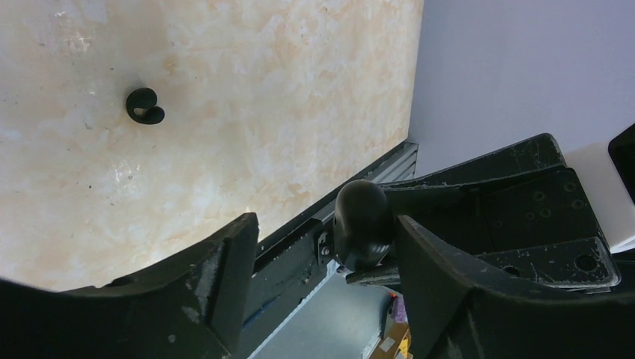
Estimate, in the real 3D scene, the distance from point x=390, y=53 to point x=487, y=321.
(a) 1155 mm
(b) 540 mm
(b)

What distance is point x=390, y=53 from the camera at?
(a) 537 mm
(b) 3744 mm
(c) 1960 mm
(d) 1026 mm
(a)

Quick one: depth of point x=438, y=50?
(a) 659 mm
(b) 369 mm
(a)

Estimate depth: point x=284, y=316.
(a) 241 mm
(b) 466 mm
(b)

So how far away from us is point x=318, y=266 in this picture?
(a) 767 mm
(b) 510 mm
(b)

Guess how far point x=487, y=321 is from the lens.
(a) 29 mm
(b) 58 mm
(b)

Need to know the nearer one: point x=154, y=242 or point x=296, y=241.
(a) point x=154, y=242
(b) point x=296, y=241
(a)

